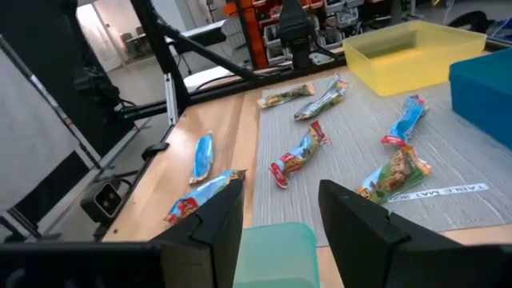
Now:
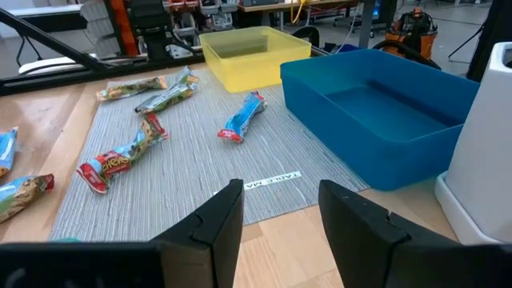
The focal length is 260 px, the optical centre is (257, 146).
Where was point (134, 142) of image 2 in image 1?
[301, 145]
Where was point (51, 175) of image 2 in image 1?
[245, 170]
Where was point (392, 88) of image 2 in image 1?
out of view
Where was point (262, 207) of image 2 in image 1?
[445, 217]
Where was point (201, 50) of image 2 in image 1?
[342, 55]
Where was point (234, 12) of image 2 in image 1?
[361, 5]
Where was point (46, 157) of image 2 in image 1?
[232, 155]
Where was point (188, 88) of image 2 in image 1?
[338, 94]
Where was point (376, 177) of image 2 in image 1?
out of view
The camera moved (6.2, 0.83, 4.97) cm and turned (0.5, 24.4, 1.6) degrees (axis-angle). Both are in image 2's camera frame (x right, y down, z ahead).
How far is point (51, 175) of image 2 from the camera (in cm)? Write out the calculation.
In image 1: (245, 170)
Lens distortion: small
With the camera's turn undone = (245, 170) rotated by (-0.5, -24.4, -1.6) degrees = (125, 177)
Disparity in x = 125 − 51 = 74 px
Pixels from centre = 125 − 257 = -132 px
Depth = (focal length × move right − pixels from centre × move ahead) ÷ disparity = (260 × 6.2 − (-132) × 4.97) ÷ 74 = (1612 − (-656.04)) ÷ 74 = 2268.04 ÷ 74 = 30.6 cm
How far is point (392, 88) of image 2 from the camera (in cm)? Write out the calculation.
In image 1: out of view, so can't triangulate
Depth ≈ 43.0 cm
